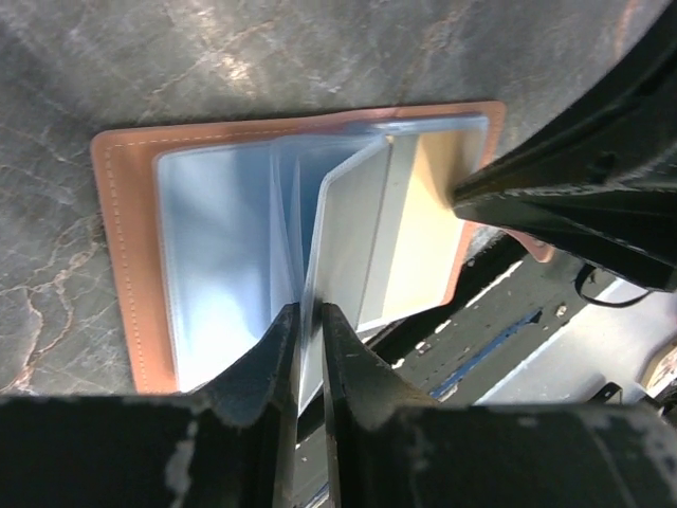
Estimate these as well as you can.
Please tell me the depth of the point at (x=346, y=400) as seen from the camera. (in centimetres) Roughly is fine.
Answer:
7
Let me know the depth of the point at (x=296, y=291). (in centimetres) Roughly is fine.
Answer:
17
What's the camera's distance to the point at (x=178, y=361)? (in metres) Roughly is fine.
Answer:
0.17
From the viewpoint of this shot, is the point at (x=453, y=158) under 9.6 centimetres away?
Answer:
nope
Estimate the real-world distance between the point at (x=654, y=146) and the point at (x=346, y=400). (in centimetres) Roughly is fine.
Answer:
9
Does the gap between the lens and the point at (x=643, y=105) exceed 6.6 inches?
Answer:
nope
